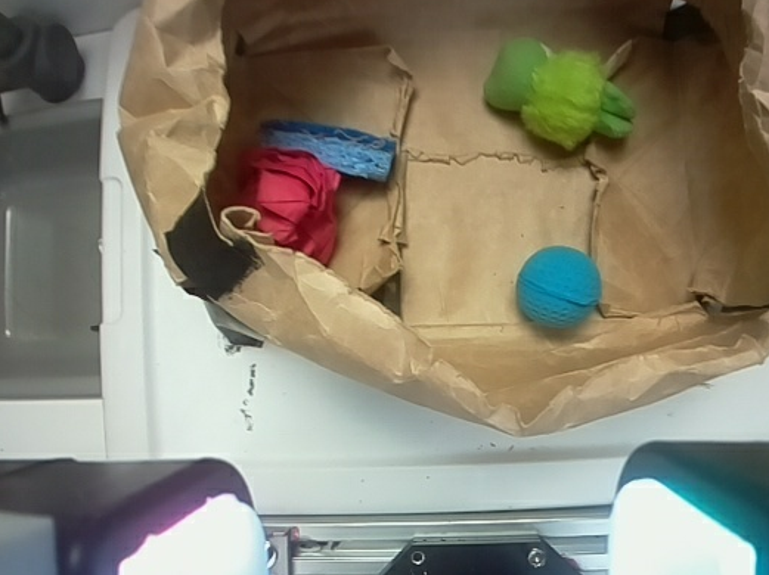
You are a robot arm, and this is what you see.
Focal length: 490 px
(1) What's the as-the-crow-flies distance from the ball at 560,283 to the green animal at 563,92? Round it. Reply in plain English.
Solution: Around 9cm.
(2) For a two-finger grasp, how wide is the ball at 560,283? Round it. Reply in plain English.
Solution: It measures about 4cm.
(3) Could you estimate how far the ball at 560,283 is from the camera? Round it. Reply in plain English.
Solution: Looks like 22cm.
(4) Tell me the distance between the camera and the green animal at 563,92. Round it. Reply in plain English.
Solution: Its depth is about 22cm.
